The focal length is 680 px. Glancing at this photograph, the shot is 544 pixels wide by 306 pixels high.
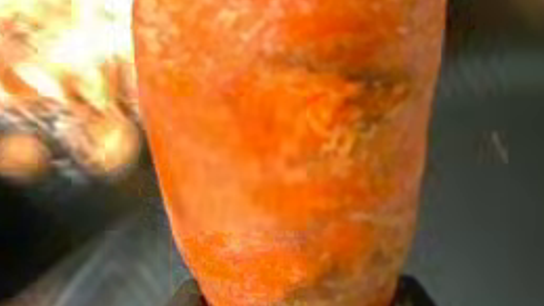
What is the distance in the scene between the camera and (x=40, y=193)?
8.02 inches

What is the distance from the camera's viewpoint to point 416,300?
0.280 ft

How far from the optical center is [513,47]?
212 millimetres

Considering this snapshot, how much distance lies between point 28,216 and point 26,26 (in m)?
0.06

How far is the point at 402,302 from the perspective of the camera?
85mm

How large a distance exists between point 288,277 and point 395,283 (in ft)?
0.07

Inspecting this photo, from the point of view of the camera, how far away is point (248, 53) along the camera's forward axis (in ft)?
0.22

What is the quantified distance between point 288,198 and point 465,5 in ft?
0.52

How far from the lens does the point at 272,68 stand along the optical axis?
6.6cm

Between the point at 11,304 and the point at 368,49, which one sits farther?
the point at 11,304

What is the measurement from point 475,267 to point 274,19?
18.7cm

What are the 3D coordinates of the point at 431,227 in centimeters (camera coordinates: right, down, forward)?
(5.2, 2.4, 22.4)

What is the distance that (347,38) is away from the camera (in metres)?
0.07

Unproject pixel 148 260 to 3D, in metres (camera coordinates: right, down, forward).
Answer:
(-0.037, 0.032, 0.214)

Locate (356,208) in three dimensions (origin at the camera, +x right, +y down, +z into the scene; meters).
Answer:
(0.009, 0.006, 0.073)

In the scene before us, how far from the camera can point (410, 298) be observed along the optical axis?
86mm

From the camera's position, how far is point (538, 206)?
0.23m

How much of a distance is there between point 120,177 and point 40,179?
0.88 inches
